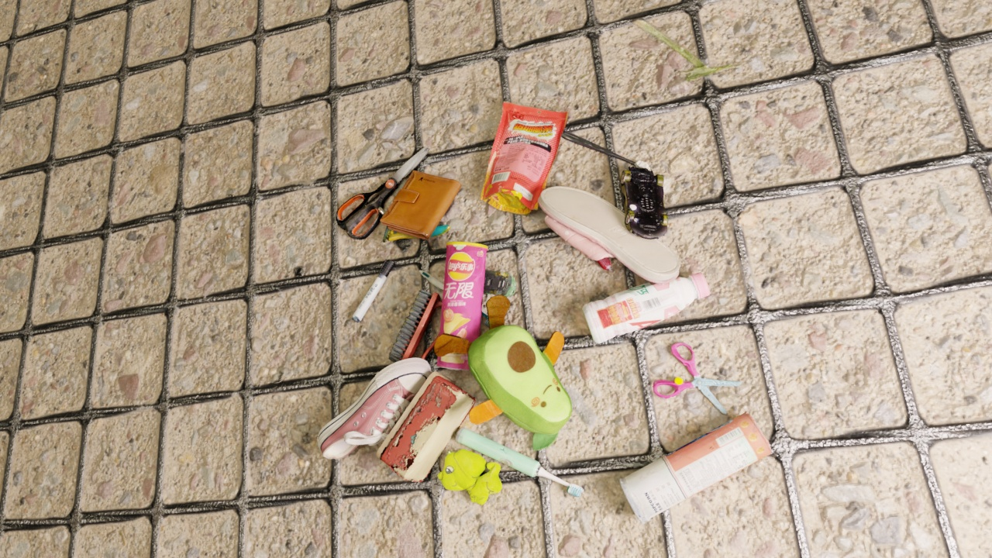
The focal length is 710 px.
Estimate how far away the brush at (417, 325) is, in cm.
123.0
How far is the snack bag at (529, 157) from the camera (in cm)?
127.9
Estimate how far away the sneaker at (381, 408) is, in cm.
118.2
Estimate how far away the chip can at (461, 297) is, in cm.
119.5
